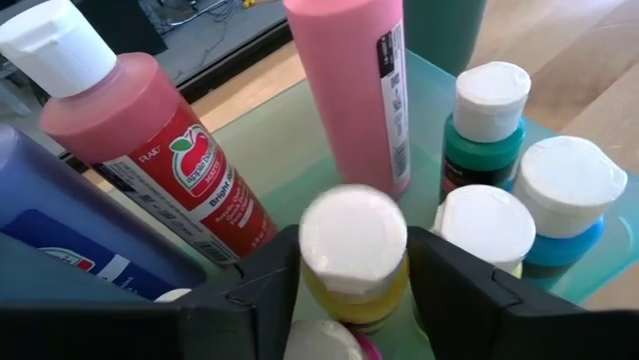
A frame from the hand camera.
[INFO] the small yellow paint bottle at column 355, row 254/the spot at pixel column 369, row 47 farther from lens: spot at pixel column 369, row 47
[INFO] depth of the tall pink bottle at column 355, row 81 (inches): 5.6
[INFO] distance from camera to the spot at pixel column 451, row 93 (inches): 7.3
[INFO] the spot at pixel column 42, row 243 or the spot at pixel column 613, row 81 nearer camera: spot at pixel column 42, row 243
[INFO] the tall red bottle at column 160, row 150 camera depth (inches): 5.2
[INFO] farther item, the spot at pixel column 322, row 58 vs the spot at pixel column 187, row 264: spot at pixel column 187, row 264
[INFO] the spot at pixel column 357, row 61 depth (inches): 5.3
